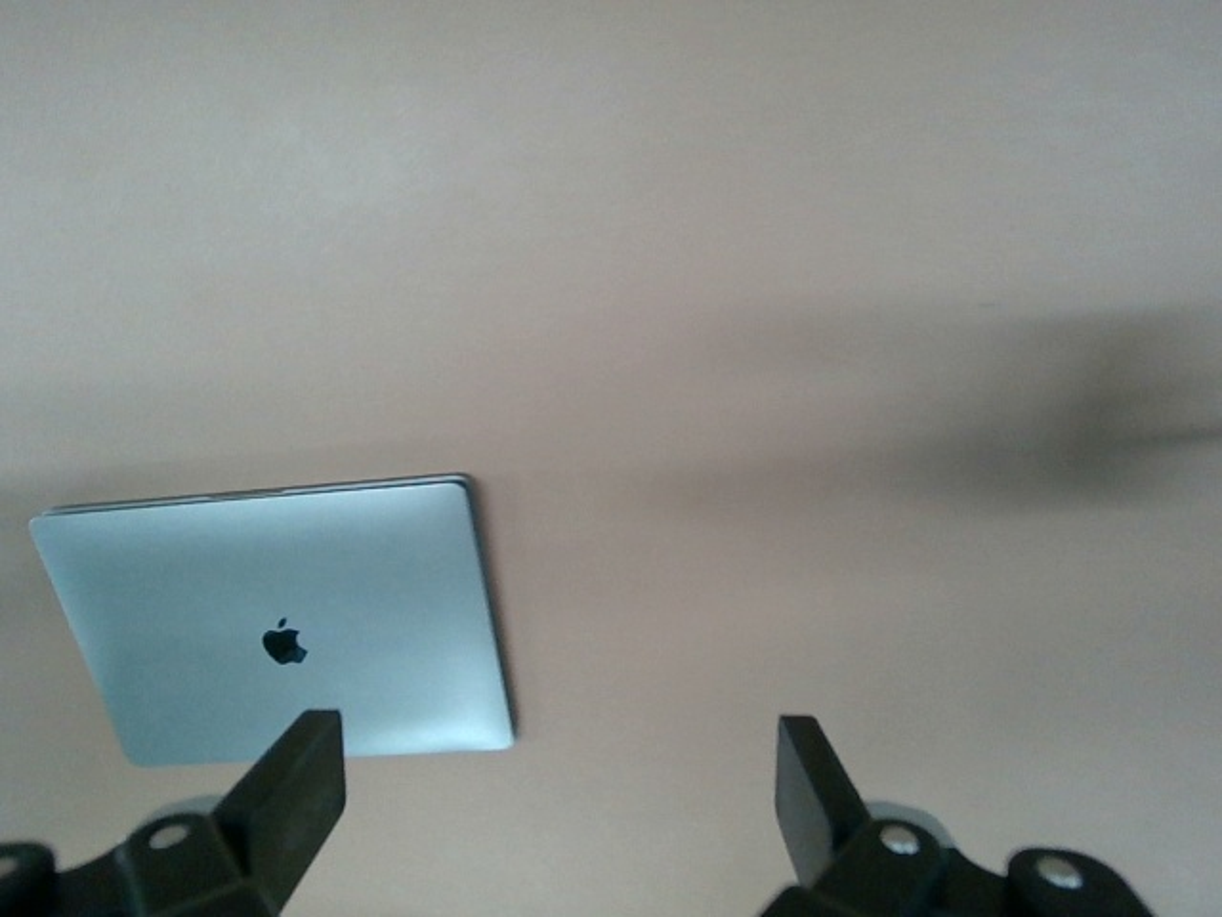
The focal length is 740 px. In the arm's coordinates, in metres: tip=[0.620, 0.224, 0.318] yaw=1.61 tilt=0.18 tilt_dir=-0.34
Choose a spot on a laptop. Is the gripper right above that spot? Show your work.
Laptop: at (289, 612)
Going straight down, the gripper lands at: (626, 417)
Offset right in the image ≈ -0.237 m
Offset up in the image ≈ -0.139 m
Image right, in the arm's axes = (cos(yaw), sin(yaw)) = (cos(1.61), sin(1.61)) = (-0.039, 0.999)
Image up, in the arm's axes = (-sin(yaw), cos(yaw)) = (-0.999, -0.039)
Move = offset right × image right + offset up × image up = -0.237 × (-0.039, 0.999) + (-0.139) × (-0.999, -0.039) = (0.148, -0.231) m
Target = tip + move = (0.620, 0.224) + (0.148, -0.231) = (0.768, -0.007) m
Distance to move = √(0.148² + (-0.231)²) = 0.274 m
Lined up (within 0.02 m)? 0.274 ≥ 0.02, so no
